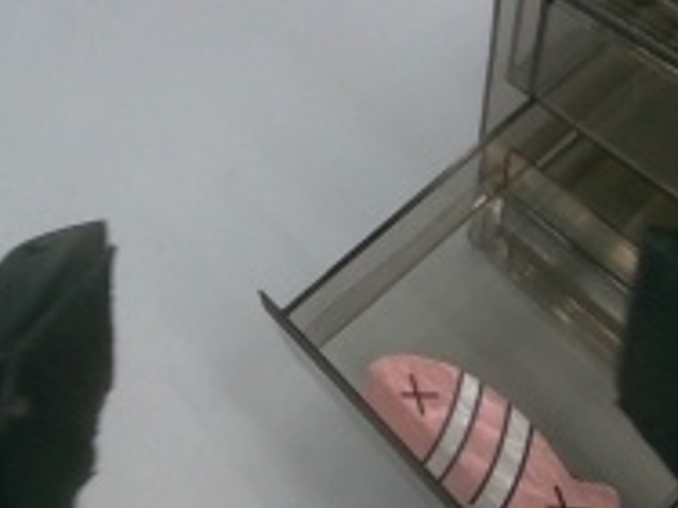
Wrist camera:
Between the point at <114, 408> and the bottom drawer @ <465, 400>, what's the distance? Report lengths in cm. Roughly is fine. It comes to 10 cm.
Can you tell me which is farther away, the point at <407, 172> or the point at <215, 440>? Probably the point at <407, 172>.
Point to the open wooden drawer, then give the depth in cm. This image doesn't seem to have an open wooden drawer in it.
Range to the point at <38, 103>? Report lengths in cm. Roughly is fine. 27 cm, roughly.
